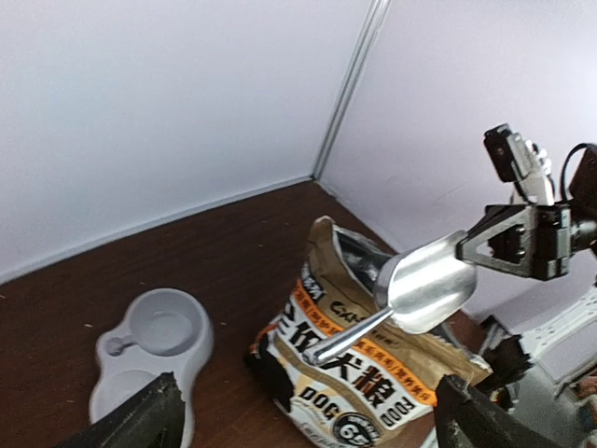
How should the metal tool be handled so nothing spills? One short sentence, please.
Grip it firmly and keep its open side facing up while moving it slowly.

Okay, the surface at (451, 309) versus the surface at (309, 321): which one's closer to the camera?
The surface at (451, 309) is nearer.

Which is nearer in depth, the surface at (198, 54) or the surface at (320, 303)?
The nearer one is the surface at (320, 303).

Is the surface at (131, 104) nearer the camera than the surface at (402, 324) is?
no

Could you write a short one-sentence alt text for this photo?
A robot gripper holds a shiny metal scoop over an open bag of dog food, with a pale double bowl on the dark floor nearby.

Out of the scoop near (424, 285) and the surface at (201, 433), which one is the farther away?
The surface at (201, 433) is further away.

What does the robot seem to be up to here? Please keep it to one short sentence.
It seems to be scooping dog food from a bag, perhaps to fill the pet bowl.

